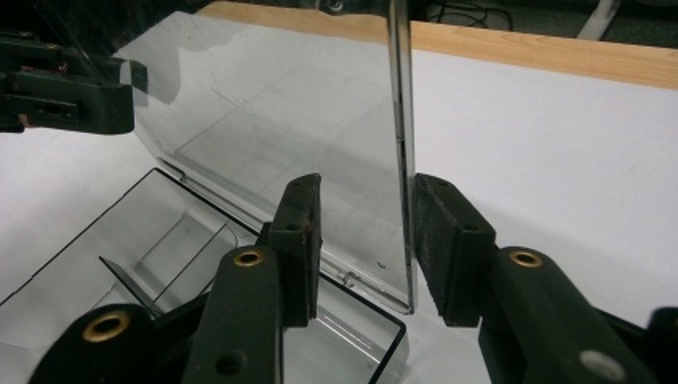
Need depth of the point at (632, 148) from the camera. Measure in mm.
Around 201 millimetres.

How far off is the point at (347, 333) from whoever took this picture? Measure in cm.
Around 17.4 centimetres.

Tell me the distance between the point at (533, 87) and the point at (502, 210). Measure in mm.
Around 110 millimetres.

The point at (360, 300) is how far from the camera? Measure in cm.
Around 13.9 centimetres.

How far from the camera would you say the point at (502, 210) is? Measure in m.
Around 0.196 metres.

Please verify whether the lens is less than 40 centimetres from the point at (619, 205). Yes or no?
Yes.

